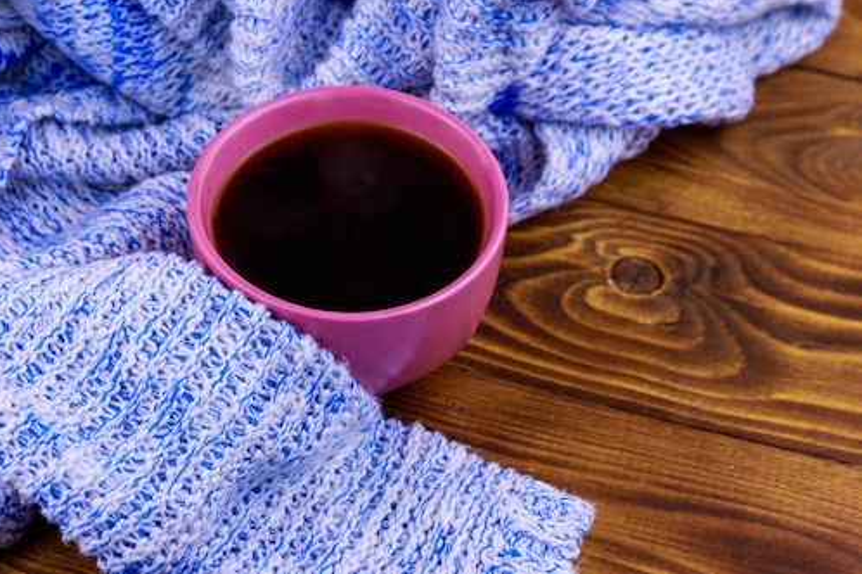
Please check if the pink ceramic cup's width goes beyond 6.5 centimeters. Yes
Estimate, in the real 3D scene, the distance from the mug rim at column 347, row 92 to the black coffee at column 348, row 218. 4.1 centimeters
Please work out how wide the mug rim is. 9.3 centimeters
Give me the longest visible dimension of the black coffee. 8.1 centimeters
